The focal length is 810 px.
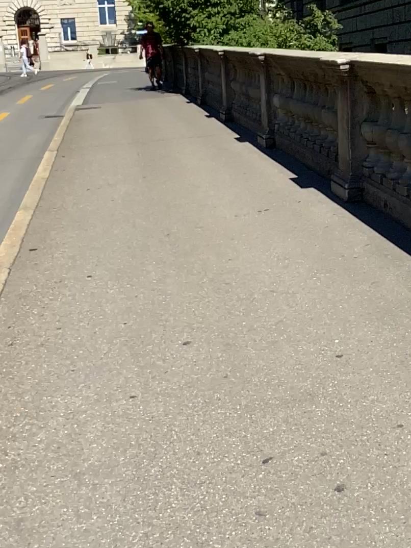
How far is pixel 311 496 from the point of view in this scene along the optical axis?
96.9 inches

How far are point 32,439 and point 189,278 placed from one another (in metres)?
1.82

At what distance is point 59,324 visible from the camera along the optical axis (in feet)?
13.4

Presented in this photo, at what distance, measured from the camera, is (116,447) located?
2872 mm

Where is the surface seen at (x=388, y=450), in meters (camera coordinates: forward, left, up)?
(2.65, -0.59, -0.57)

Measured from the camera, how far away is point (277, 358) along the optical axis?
3485mm

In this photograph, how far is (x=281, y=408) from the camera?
3033mm

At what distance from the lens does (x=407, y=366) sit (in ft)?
10.6

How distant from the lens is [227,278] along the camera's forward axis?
15.0ft

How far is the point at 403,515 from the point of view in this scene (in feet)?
7.61

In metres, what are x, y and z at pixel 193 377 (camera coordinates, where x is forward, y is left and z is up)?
(3.38, 0.05, -0.43)

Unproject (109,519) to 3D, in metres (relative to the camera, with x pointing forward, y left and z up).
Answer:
(2.45, 0.29, -0.73)

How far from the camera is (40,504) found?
8.38 feet
